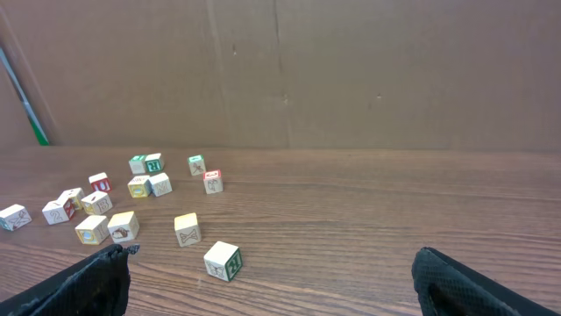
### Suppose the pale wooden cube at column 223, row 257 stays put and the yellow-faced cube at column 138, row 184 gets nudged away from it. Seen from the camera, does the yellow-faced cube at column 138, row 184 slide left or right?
left

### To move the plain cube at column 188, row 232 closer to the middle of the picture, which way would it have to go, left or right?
right

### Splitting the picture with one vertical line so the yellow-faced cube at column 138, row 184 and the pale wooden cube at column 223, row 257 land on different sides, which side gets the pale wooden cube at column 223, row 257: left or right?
right

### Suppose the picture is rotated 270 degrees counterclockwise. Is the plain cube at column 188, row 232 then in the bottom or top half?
top

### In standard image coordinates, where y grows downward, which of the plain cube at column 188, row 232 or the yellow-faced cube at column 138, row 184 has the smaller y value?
the yellow-faced cube

